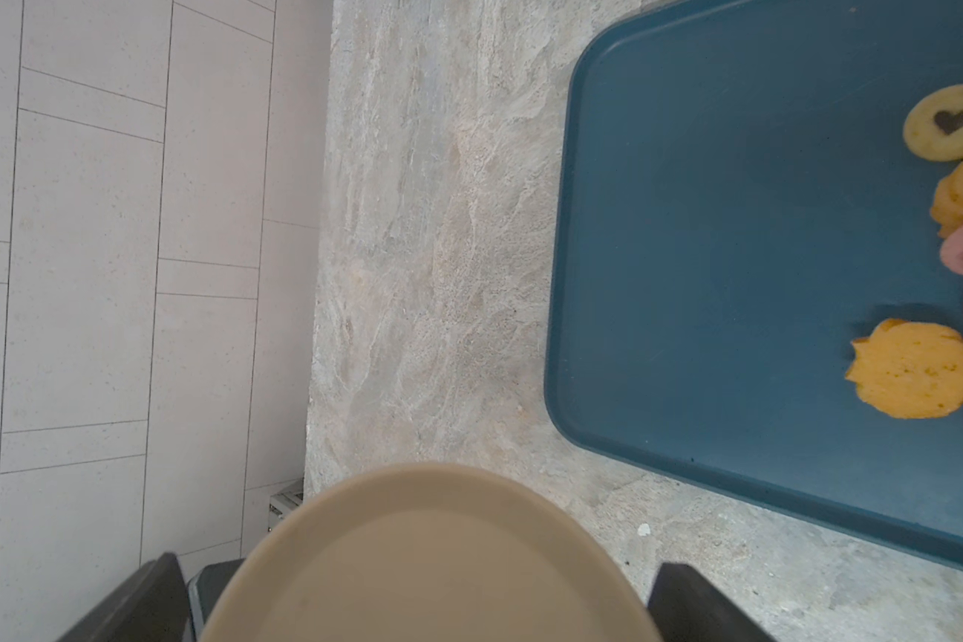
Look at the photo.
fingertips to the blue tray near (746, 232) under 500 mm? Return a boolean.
true
